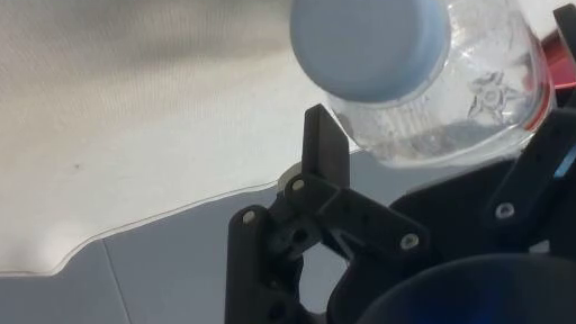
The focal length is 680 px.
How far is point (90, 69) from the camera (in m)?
0.21
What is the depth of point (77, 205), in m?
0.43
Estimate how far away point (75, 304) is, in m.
1.19
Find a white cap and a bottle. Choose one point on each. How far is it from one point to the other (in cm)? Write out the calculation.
White cap: pixel (370, 21), depth ≈ 14.1 cm
Bottle: pixel (417, 42), depth ≈ 14.3 cm
Offset across the image ≈ 1.1 cm
Depth offset = 14.3 - 14.1 = 0.2 cm
Straight-line distance = √(offset across the image² + depth offset²) = √(1.1² + 0.2²) = 1.1 cm
